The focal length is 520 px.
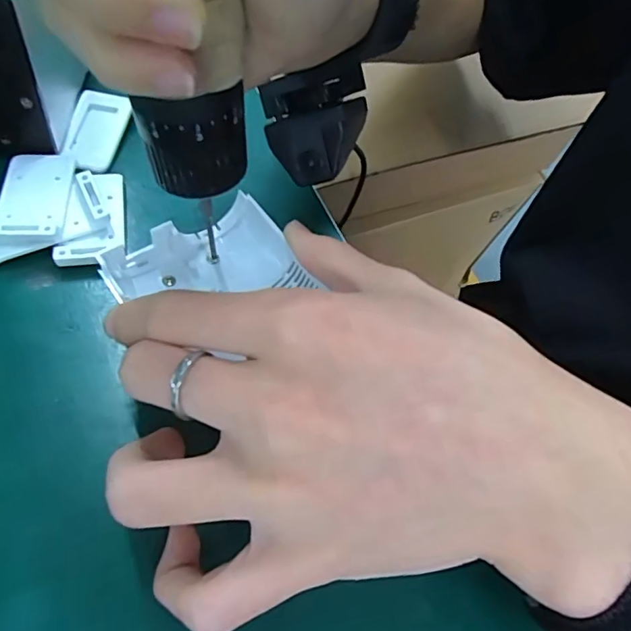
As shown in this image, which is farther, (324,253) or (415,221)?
(415,221)

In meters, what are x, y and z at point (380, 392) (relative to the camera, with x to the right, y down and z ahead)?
(0.016, 0.019, 0.127)

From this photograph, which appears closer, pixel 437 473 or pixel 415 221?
pixel 437 473

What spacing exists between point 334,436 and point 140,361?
0.195 feet

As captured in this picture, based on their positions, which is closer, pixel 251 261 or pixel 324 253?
pixel 324 253

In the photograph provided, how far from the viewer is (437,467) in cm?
12.8

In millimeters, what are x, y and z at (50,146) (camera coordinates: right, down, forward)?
(-126, -80, 238)

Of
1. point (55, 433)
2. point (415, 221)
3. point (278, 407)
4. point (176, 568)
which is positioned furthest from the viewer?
point (415, 221)

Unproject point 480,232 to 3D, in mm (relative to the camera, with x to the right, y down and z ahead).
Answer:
(286, -145, 915)

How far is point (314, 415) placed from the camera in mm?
126

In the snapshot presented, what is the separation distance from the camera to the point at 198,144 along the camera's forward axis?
0.500 ft

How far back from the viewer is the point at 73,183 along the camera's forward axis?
0.23 m

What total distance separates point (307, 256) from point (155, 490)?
99 mm

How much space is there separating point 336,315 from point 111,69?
0.270ft

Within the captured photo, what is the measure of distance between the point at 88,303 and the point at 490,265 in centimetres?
103.6

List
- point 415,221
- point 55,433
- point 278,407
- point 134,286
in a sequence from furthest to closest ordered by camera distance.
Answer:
point 415,221
point 134,286
point 55,433
point 278,407

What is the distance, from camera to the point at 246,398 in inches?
5.09

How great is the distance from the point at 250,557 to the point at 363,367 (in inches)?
2.37

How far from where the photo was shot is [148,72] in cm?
12.4

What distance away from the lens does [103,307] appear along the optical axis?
0.21 metres

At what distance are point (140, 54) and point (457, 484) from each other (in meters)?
0.13

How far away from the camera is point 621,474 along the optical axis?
128 mm

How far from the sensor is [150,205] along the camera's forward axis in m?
0.24
